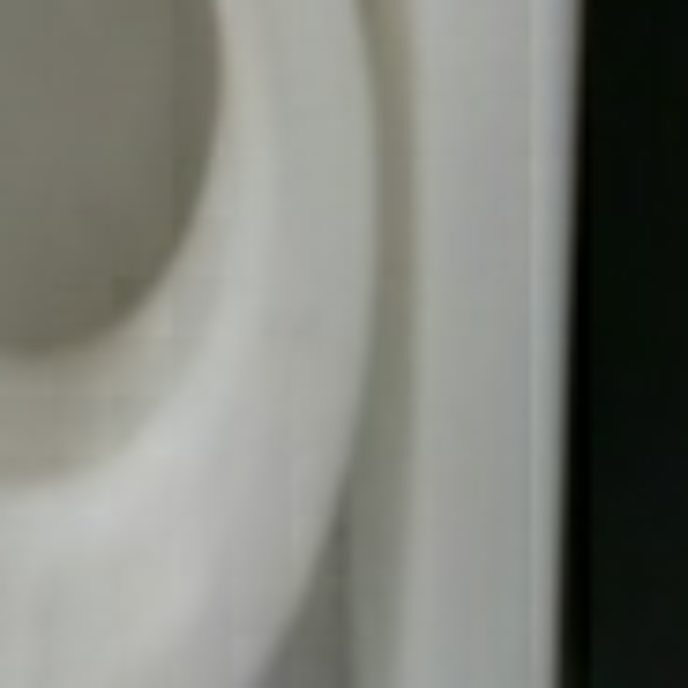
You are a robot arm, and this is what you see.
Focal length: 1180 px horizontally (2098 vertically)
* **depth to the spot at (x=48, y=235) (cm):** 6.5
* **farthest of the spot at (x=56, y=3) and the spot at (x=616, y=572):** spot at (x=616, y=572)
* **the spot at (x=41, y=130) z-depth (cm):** 6.5
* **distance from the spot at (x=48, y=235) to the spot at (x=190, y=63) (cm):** 0.9
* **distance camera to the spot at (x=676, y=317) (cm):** 8.4
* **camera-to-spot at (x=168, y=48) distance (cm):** 6.5
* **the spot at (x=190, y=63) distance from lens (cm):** 6.5
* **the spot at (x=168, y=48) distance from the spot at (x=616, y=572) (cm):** 4.4
